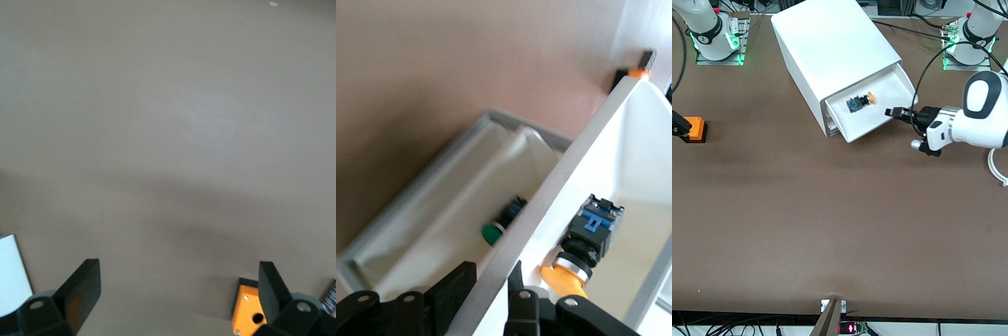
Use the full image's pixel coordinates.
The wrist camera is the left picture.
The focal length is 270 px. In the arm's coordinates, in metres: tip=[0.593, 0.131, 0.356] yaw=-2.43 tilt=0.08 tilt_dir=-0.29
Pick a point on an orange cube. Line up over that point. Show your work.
Orange cube: at (246, 316)
Where the gripper would land: (200, 191)
Error right in the image ≈ 0.080 m
Error up in the image ≈ -0.216 m
Image right, in the arm's axes = (cos(yaw), sin(yaw)) = (cos(-2.43), sin(-2.43)) = (-0.757, -0.653)
Image up, in the arm's axes = (-sin(yaw), cos(yaw)) = (0.653, -0.757)
Move = error right · image right + error up · image up = 0.080 · (-0.757, -0.653) + (-0.216) · (0.653, -0.757) = (-0.202, 0.111) m
Goal = tip + move = (0.593, 0.131) + (-0.202, 0.111) = (0.391, 0.242) m
Distance to move = √((-0.202)² + 0.111²) = 0.230 m
Lined up already (within 0.02 m)? 0.230 ≥ 0.02, so no
